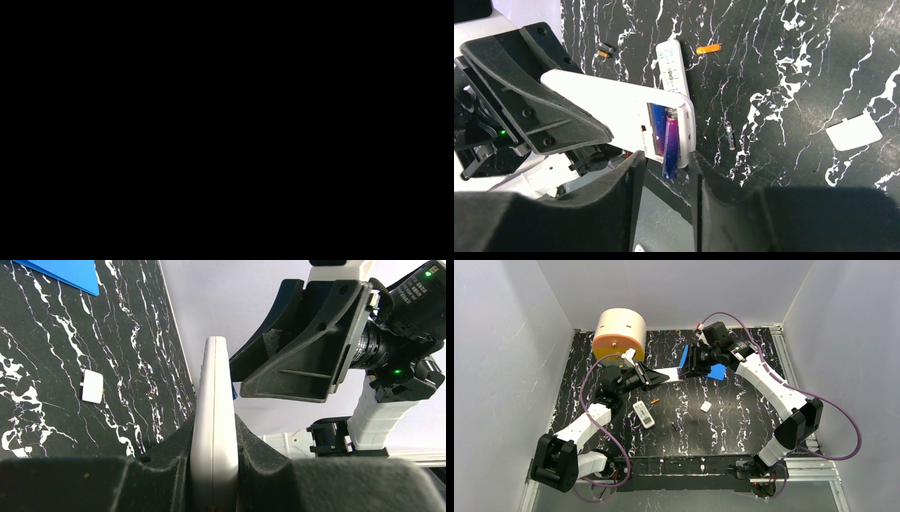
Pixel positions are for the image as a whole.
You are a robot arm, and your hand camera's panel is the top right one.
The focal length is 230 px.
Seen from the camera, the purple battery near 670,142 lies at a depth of 14.4 cm.
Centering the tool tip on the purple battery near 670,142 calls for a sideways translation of 0.4 cm to the right.
